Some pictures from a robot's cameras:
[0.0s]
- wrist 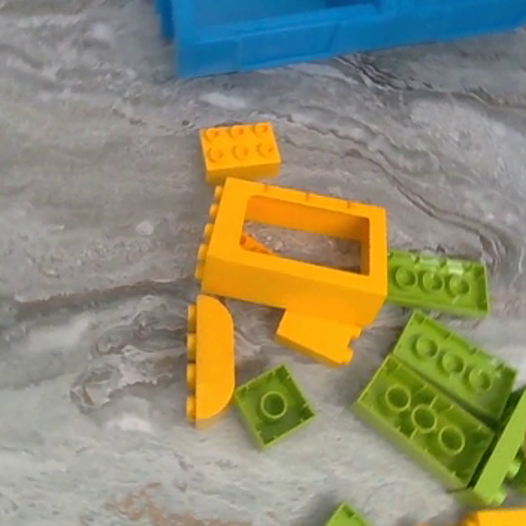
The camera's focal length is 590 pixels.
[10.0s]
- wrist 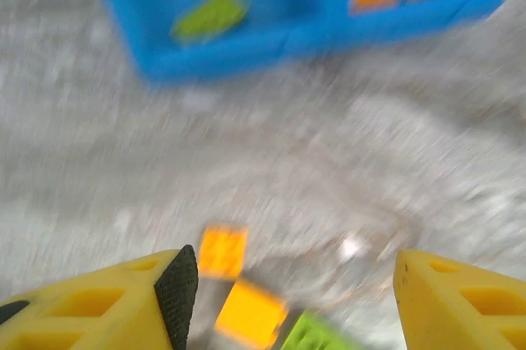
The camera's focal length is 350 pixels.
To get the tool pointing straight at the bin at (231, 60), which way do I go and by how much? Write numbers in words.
left by five centimetres, up by one centimetre
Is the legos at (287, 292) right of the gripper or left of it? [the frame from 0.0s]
right
